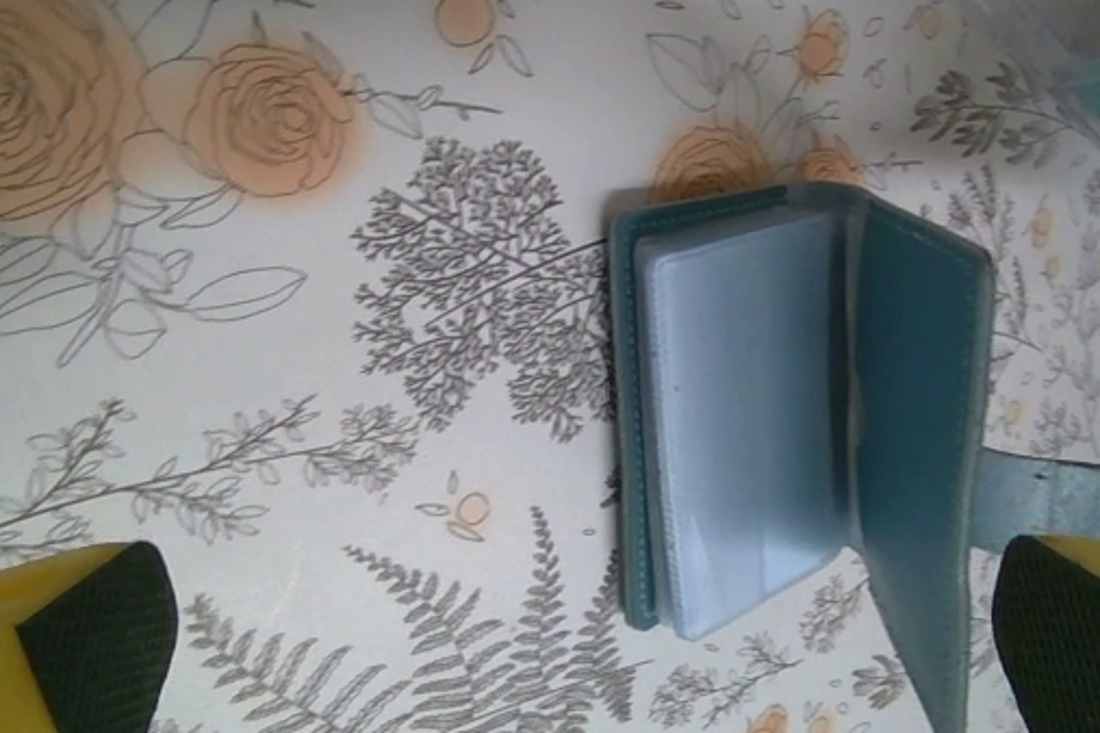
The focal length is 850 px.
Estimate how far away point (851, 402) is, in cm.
21.5
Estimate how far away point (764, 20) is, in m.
0.21
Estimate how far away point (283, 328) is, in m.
0.15
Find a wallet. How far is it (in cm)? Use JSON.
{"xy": [801, 328], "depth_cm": 20.1}
